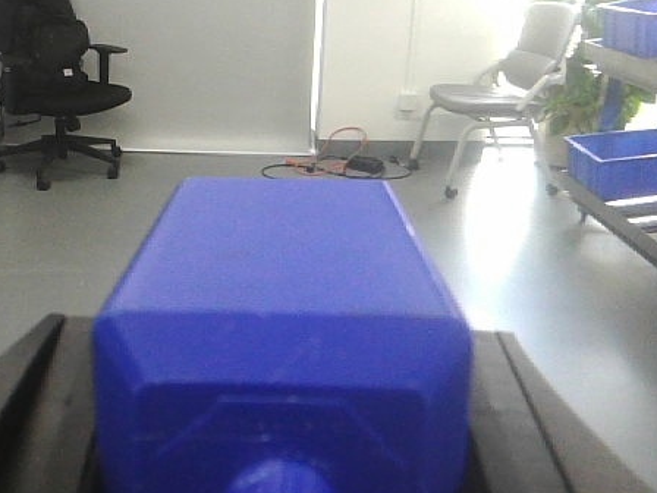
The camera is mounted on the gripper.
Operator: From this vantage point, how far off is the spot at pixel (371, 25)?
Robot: Roughly 332.5 cm
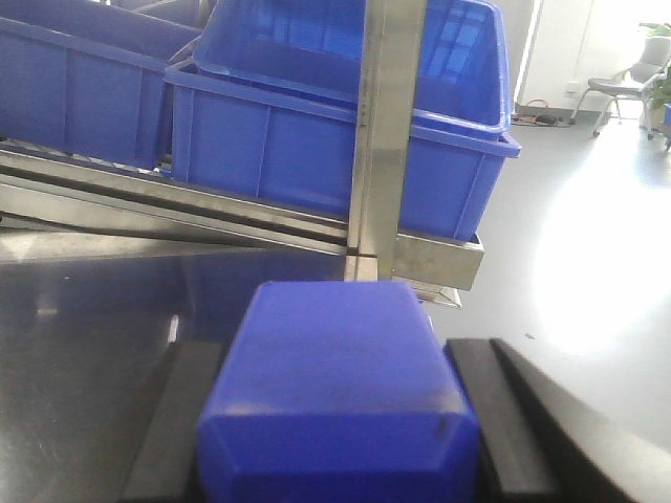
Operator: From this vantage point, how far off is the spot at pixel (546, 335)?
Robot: Roughly 197.5 cm
